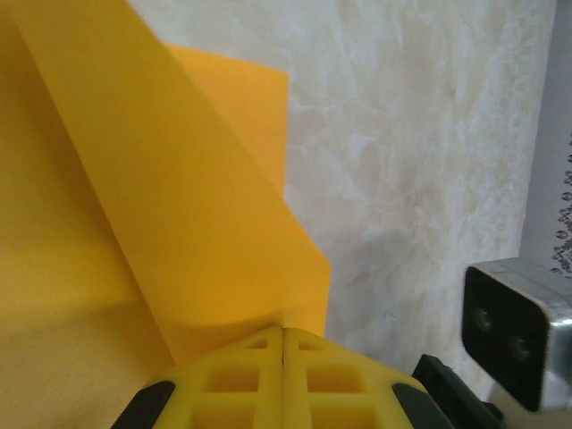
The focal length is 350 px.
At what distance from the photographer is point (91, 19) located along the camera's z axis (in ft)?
0.203

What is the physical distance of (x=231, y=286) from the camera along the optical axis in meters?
0.087

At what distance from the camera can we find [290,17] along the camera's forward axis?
4.47 inches

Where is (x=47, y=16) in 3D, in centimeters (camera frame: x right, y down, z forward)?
(-4.0, -3.5, 6.0)

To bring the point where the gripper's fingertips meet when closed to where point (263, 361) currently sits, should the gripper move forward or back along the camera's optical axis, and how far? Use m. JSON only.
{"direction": "back", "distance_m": 0.022}

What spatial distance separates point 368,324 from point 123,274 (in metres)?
0.136

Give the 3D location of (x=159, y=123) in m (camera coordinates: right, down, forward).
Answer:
(-0.024, -0.019, 0.071)

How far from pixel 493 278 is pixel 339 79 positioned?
0.095m

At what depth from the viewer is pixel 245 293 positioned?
8.8 centimetres

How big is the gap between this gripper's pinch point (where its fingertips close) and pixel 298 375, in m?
0.028

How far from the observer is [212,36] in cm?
9.3

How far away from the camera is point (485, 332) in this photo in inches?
5.41

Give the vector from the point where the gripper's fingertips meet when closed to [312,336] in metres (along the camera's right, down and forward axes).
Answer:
(0.007, -0.006, -0.010)

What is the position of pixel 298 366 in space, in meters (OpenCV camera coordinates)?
(0.004, 0.030, 0.069)

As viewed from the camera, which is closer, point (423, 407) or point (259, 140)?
point (423, 407)

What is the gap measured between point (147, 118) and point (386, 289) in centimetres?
16.1

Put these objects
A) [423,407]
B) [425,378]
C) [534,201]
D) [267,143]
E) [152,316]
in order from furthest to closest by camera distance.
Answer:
1. [534,201]
2. [425,378]
3. [267,143]
4. [152,316]
5. [423,407]

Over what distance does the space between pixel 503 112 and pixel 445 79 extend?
17.3cm

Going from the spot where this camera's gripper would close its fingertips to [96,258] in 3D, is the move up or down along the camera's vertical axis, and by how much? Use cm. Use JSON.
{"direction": "up", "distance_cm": 2.5}

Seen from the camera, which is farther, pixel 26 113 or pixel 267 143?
pixel 267 143

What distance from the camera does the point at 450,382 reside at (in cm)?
15.9

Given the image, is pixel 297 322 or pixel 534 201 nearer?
pixel 297 322

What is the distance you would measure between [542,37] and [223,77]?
54.1 centimetres

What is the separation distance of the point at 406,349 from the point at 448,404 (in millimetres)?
74

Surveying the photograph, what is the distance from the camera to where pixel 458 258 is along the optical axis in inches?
11.39

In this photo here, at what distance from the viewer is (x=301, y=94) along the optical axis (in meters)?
0.122

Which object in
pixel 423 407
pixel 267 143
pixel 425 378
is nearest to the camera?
pixel 423 407
